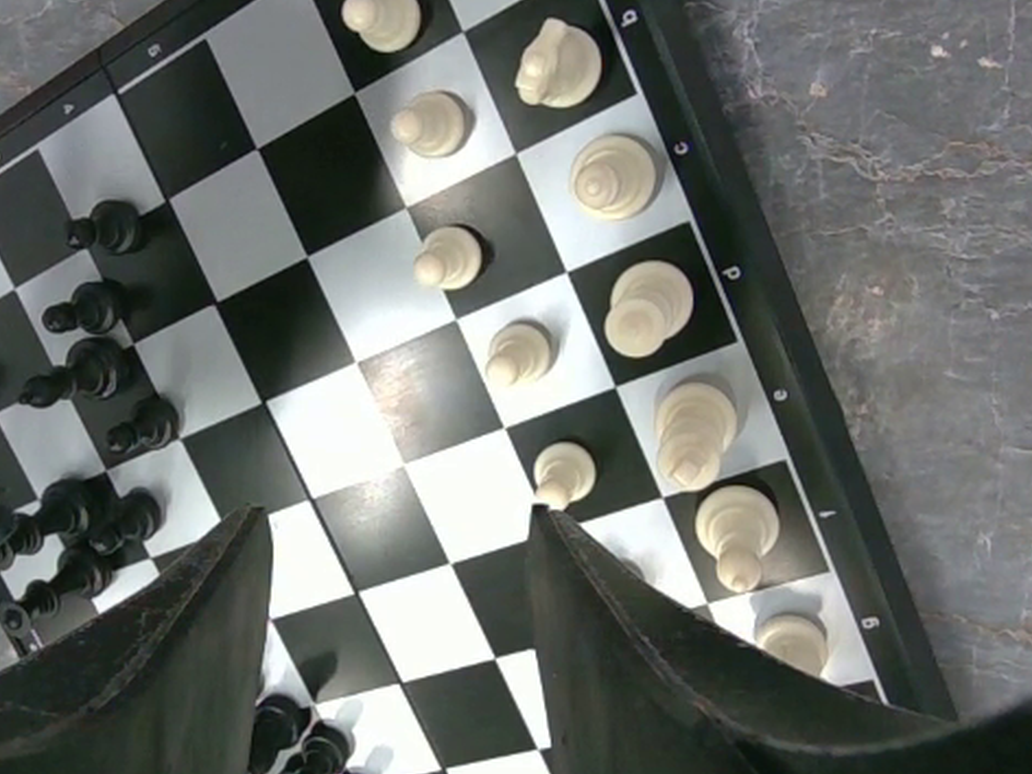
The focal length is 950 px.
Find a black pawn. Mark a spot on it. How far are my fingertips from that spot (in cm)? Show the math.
Where the fingertips would meet: pixel (396, 531), depth ≈ 14.9 cm
Black pawn: pixel (108, 230), depth ≈ 26.9 cm
Forward = object depth - fingertip depth = 26.9 - 14.9 = 12.0 cm
Right of the fingertips ≈ -8.4 cm
Down from the fingertips ≈ -7.2 cm
Total distance = √(forward² + right² + down²) = √(12.0² + (-8.4)² + (-7.2)²) = 16.3 cm
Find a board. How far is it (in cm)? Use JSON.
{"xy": [217, 121], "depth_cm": 25.4}
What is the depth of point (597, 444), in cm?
24.5
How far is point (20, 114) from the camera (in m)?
0.275
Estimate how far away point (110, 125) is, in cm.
26.5
